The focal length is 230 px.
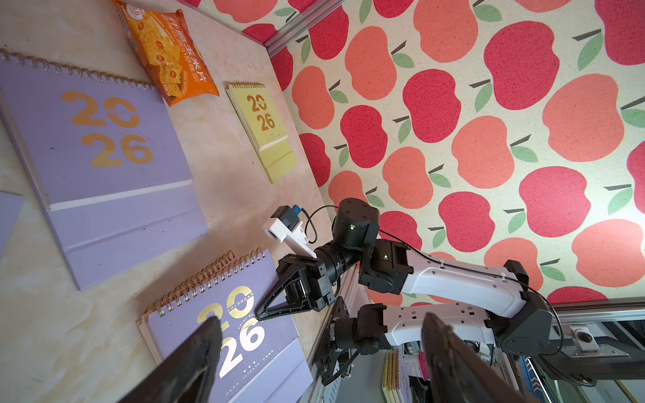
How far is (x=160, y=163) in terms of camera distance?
1.016ft

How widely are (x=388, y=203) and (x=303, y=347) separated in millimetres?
476

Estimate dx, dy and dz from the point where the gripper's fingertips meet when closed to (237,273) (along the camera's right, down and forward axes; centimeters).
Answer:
(-10.9, 4.5, 20.5)

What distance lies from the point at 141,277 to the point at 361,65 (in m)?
0.704

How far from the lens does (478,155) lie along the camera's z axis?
2.054 feet

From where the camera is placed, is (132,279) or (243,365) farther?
(243,365)

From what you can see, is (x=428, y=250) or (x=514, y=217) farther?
(x=428, y=250)

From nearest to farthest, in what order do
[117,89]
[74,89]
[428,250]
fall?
[74,89]
[117,89]
[428,250]

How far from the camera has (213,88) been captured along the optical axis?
40.0cm

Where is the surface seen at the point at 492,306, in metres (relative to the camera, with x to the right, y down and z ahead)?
(0.277, 0.162, 0.358)

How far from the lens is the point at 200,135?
1.269 ft

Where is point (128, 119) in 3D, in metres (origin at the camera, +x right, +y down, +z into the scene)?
(-0.243, -0.094, 0.289)

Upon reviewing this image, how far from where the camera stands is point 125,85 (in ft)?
0.968

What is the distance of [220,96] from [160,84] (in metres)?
0.149

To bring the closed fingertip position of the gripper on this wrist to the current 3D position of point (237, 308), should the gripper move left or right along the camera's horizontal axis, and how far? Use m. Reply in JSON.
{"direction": "left", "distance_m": 0.106}

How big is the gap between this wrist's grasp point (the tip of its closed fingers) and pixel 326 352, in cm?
49.8

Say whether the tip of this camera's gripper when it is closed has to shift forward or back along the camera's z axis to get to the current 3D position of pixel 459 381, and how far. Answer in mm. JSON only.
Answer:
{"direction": "back", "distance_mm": 24}

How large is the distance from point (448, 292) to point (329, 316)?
31.5 cm

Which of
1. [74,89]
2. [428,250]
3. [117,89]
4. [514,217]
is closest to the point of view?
[74,89]

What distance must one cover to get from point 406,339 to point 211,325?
0.500m

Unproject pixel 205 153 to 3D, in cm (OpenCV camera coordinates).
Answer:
(-19.3, -6.9, 38.5)

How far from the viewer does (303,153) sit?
0.714m

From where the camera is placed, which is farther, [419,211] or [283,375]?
[419,211]

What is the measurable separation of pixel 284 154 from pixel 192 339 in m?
0.549

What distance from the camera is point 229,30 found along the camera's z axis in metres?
0.549

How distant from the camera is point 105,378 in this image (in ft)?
0.694

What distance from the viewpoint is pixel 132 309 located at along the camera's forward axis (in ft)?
0.797
